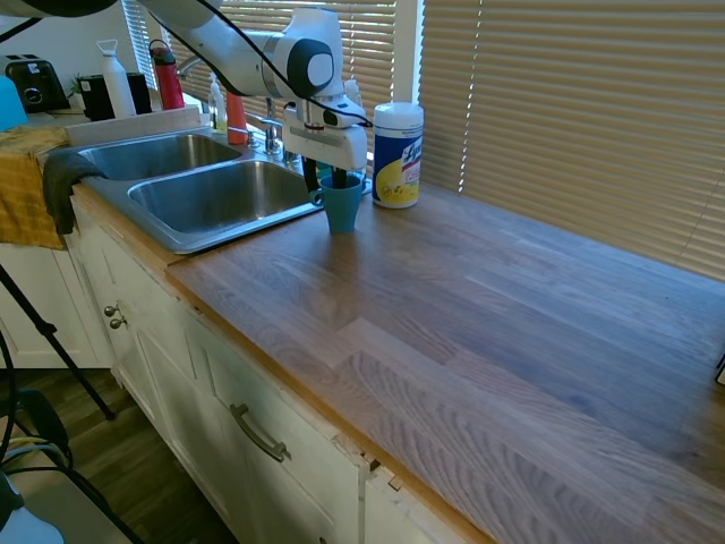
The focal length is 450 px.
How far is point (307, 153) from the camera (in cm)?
85.4
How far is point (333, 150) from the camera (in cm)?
80.0
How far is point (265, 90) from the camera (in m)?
0.687
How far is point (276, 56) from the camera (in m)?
0.644
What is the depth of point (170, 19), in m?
0.494
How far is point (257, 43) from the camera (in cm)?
66.0
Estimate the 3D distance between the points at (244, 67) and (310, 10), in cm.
13.5
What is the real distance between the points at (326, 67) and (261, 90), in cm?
10.8
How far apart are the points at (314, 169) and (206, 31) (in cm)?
32.4
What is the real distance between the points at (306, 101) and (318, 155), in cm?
10.5
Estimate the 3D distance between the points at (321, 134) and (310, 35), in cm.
17.6
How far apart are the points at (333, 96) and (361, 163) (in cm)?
12.0
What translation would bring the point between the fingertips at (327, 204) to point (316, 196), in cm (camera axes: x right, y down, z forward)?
-2.5, -1.9, 1.5
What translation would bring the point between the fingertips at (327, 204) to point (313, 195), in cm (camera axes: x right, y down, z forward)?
-3.1, -2.0, 0.7
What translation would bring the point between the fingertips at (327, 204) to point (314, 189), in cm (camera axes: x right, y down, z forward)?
-2.8, -3.1, 0.3
